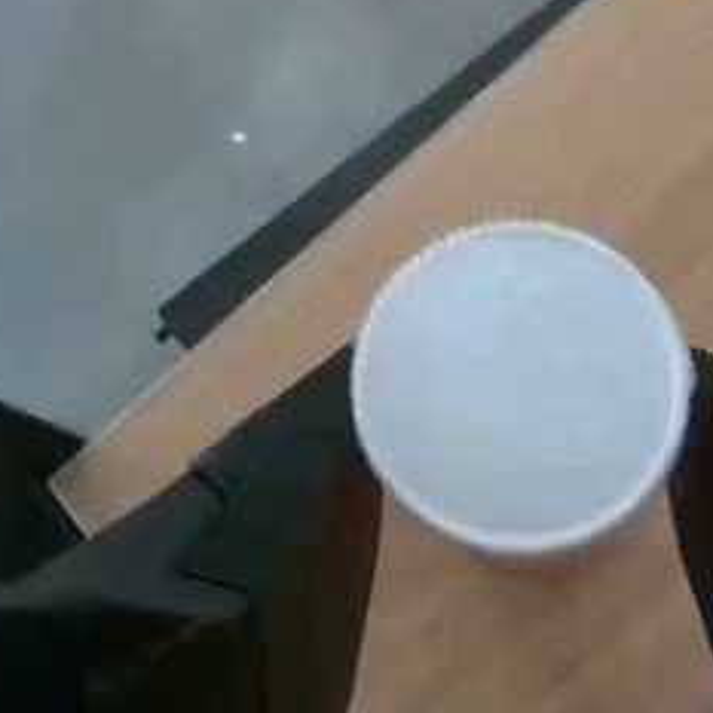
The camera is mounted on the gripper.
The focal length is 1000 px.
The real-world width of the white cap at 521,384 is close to 26 mm.
